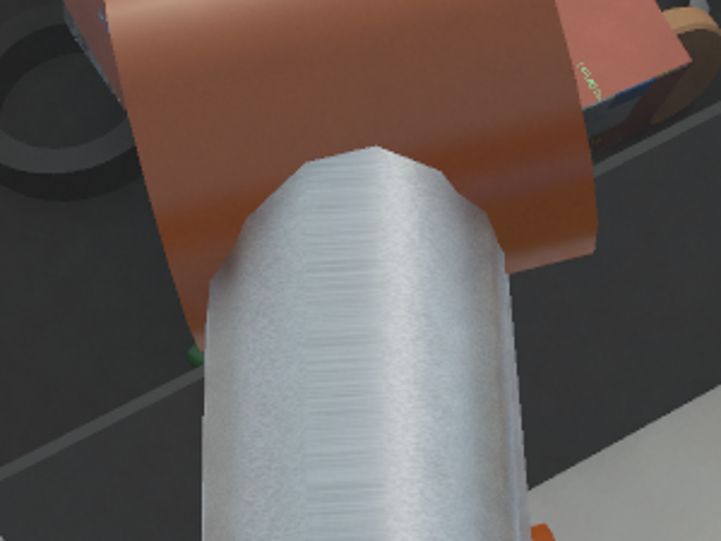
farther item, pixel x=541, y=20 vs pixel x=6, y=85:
Pixel x=6, y=85
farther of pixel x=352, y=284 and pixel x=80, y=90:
Pixel x=80, y=90
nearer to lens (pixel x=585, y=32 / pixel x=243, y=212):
Pixel x=243, y=212
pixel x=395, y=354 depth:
347 mm
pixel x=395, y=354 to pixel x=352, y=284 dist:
15 mm
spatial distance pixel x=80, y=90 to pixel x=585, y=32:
336 mm
